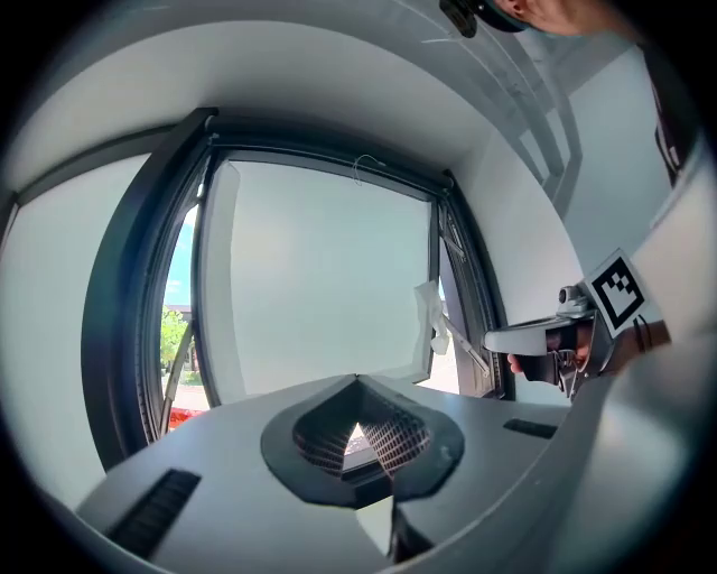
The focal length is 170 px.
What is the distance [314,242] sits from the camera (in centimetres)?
48.0

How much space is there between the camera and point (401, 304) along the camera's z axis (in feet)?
2.000

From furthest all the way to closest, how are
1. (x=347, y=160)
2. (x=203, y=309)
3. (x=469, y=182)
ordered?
(x=469, y=182) > (x=347, y=160) > (x=203, y=309)

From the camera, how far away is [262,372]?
0.416m

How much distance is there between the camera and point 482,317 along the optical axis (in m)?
0.470

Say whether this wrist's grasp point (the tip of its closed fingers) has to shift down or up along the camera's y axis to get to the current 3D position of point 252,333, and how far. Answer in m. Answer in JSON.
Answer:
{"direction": "down", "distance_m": 0.075}

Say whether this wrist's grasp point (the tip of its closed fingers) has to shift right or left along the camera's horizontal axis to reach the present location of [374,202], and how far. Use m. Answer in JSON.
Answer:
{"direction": "right", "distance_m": 0.046}

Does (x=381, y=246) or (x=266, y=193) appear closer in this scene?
(x=266, y=193)

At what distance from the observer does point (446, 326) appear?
57.4 cm

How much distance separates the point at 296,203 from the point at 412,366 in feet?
2.379

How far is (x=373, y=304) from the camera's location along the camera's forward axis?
562 millimetres

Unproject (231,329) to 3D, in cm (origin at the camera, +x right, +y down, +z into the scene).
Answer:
(-34.3, 11.4, 38.4)

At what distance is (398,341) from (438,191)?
59.3 centimetres

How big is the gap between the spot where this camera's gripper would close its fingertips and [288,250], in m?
0.427

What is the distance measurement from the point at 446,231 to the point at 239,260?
0.714 meters

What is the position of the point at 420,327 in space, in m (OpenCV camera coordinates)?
(0.246, 0.167, 0.646)

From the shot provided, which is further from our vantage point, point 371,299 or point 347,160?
point 371,299

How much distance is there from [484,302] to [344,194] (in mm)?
573

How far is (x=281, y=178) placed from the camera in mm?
429

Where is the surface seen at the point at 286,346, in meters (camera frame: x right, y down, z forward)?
(-0.209, 0.173, 0.446)

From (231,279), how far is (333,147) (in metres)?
0.448

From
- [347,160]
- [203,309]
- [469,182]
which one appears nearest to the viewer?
[203,309]

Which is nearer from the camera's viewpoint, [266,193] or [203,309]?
[203,309]

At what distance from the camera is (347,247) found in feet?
1.720

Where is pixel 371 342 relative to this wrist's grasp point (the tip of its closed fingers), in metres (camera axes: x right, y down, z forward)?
(0.033, 0.138, 0.450)

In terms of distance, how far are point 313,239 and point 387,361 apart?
49.1 cm

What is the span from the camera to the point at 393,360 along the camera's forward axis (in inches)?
23.59
